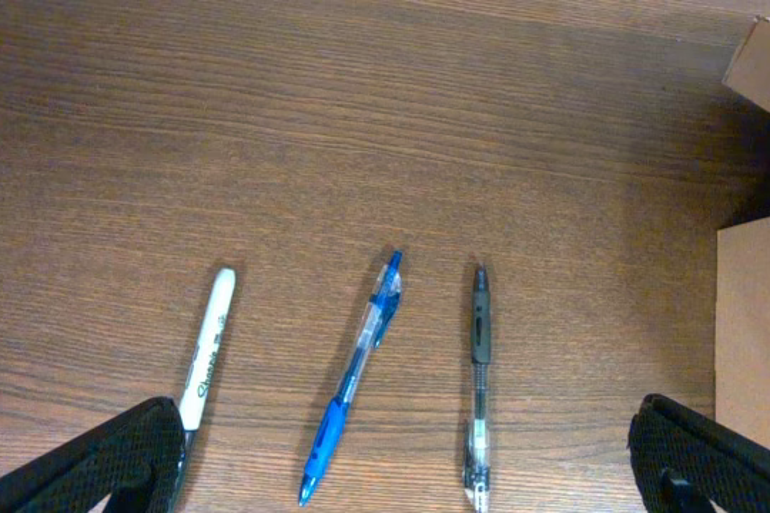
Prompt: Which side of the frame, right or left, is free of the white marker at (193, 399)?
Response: Right

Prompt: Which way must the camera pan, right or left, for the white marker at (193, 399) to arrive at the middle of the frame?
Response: Left

